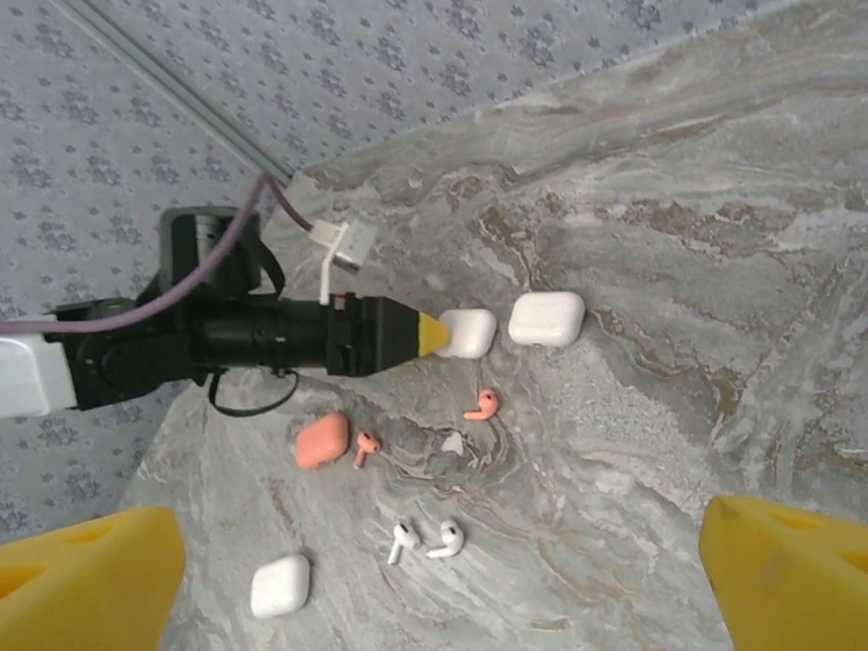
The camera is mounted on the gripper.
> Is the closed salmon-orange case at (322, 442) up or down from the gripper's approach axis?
Down
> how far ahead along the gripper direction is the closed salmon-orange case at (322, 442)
Approximately 32.3 centimetres
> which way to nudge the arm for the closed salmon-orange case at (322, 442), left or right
Left
